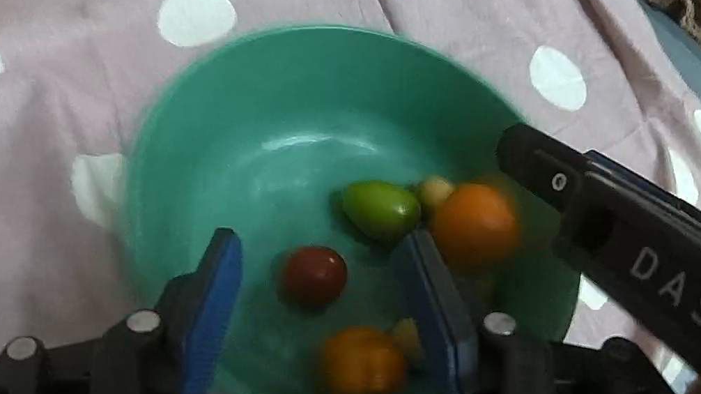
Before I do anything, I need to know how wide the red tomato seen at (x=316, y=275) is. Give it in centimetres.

3.4 centimetres

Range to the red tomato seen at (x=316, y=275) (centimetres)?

19.5 centimetres

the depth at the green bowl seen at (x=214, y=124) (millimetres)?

218 millimetres

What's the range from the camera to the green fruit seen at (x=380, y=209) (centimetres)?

22.2 centimetres

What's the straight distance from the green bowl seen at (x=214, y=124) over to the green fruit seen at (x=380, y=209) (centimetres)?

9.8 centimetres

